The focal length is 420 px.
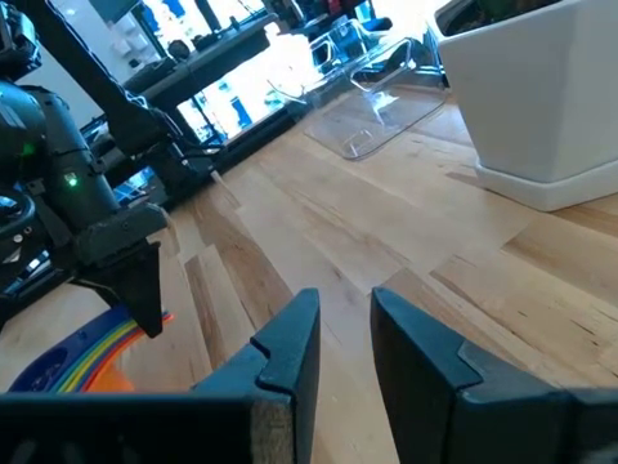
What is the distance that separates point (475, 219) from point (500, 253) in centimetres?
4.6

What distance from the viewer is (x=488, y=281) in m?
0.273

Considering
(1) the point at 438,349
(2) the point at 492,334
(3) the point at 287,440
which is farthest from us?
(2) the point at 492,334

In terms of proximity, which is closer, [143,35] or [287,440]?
[287,440]

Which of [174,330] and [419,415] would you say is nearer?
[419,415]

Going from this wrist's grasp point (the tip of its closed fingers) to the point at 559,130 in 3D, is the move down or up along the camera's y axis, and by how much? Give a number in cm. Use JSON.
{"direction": "up", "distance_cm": 7.9}

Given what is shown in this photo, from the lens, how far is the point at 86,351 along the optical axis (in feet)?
1.033

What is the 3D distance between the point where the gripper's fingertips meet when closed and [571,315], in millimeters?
181

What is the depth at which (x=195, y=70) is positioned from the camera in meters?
1.064

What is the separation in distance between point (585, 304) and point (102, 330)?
333mm

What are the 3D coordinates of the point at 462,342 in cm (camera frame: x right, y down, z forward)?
(2.7, 2.0, 7.4)

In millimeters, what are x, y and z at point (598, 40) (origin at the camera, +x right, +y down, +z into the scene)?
(148, -98, 212)

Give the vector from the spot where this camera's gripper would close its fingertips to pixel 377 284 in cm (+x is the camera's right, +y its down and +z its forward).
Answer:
(4.2, 2.1, 21.4)

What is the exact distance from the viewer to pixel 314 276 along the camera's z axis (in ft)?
1.212

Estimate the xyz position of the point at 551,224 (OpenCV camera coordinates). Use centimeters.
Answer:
(16.6, -0.5, 28.4)

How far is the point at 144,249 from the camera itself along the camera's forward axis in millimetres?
312

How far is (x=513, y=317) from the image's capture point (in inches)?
9.63

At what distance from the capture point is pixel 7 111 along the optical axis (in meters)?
0.240

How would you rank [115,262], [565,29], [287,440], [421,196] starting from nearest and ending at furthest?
[287,440] → [565,29] → [115,262] → [421,196]

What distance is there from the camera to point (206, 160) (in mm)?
736

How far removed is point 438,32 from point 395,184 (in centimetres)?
17.8

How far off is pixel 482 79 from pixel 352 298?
176 millimetres

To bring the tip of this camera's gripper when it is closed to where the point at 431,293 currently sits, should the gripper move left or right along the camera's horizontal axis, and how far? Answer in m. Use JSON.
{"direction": "right", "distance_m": 0.074}

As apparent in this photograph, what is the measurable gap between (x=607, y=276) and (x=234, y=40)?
3.482ft

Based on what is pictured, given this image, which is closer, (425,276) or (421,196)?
(425,276)

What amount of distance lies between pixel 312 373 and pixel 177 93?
3.617ft

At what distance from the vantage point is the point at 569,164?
0.871ft
